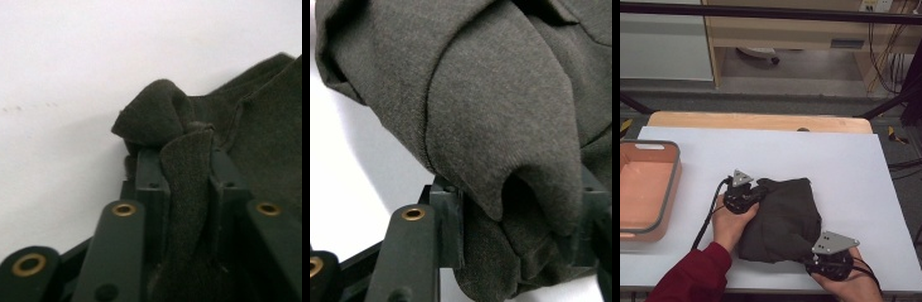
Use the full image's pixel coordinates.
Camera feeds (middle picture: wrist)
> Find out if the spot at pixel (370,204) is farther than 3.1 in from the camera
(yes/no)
yes
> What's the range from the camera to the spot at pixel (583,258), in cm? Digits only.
7.7
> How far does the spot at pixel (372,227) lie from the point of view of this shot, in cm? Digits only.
14.0
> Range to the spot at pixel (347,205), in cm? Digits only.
14.6
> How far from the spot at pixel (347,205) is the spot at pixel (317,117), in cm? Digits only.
6.4
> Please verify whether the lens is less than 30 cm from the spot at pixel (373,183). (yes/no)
yes
